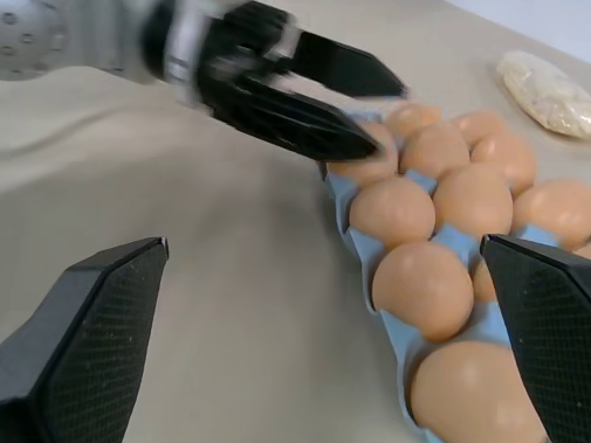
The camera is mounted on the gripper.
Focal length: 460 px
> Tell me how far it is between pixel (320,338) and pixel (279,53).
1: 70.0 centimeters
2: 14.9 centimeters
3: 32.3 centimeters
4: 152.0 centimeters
2
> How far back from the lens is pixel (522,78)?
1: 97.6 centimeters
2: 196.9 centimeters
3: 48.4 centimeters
3
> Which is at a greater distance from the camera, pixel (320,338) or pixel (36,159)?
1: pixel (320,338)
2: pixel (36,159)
2
